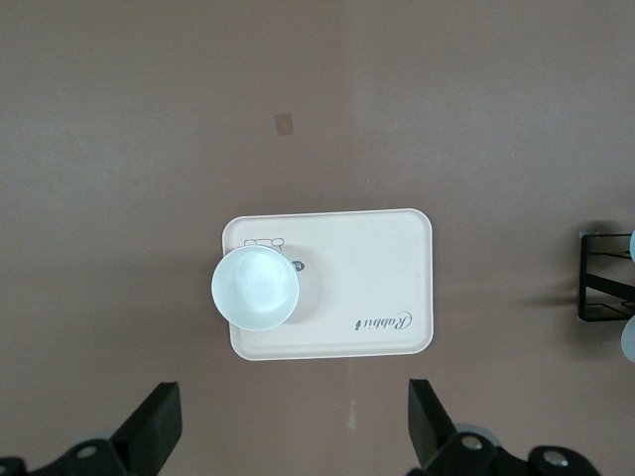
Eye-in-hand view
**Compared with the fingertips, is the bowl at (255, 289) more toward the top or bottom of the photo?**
The bowl at (255, 289) is nearer the top of the photo than the fingertips.

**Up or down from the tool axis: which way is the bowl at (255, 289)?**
For pointing at the bowl at (255, 289), the required vertical shift in gripper coordinates is down.

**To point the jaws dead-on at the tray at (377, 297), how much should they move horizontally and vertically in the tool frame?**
The alignment correction needed for the tray at (377, 297) in the gripper's frame is 95 mm right and 56 mm down.

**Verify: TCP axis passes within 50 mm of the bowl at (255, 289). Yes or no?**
No

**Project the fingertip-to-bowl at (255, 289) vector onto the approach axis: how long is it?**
The bowl at (255, 289) lies ahead of the gripper tips, along the gripper axis, by 397 mm.

